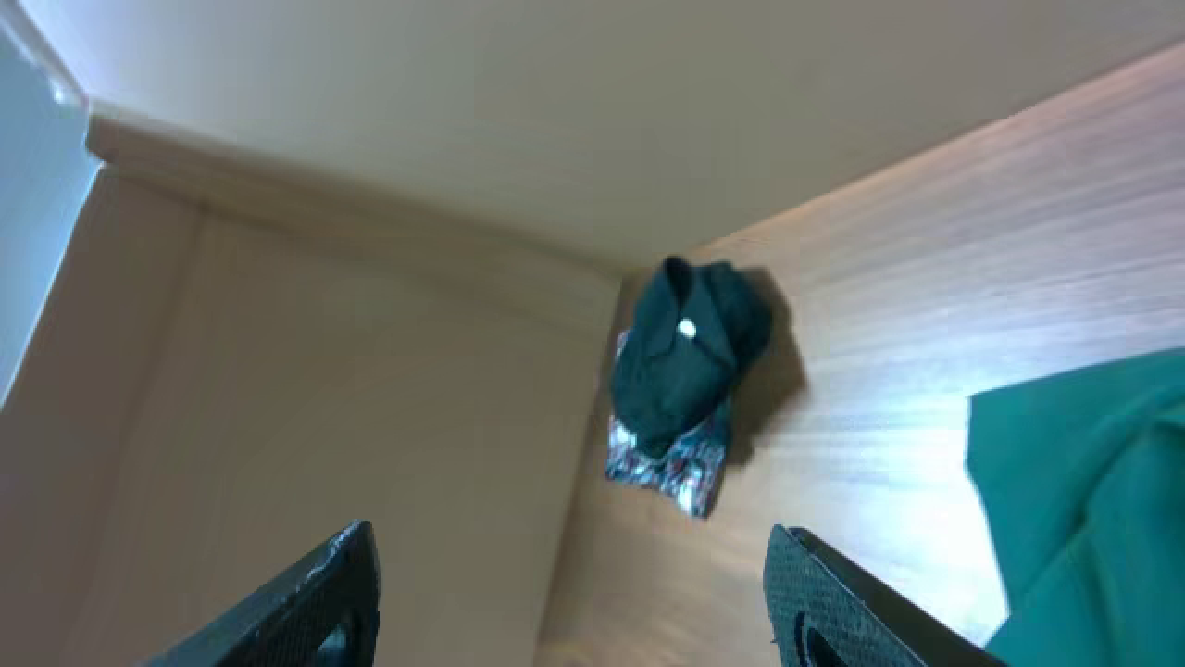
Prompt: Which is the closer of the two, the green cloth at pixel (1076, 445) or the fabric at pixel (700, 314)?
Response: The green cloth.

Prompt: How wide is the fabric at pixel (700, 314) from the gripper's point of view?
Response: 8.2 in.

